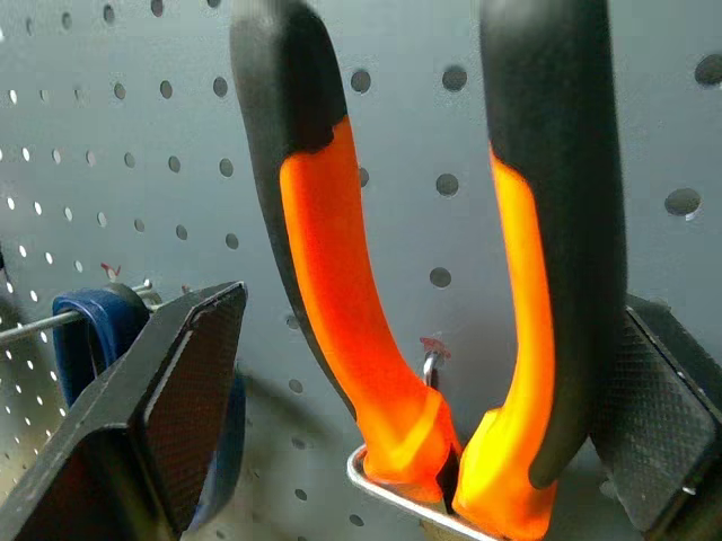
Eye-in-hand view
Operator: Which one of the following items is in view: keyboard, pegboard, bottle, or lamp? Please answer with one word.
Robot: Pegboard
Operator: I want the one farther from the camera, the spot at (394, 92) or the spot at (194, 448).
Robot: The spot at (394, 92)
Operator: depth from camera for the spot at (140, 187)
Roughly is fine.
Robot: Approximately 171 mm
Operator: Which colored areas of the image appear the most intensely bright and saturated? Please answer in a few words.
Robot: The orange handle areas
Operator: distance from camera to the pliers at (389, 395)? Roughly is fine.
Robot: Approximately 81 mm
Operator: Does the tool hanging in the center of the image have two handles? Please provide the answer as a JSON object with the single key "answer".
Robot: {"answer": "yes"}
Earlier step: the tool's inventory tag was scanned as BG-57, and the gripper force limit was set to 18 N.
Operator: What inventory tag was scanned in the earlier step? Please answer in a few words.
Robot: BG-57
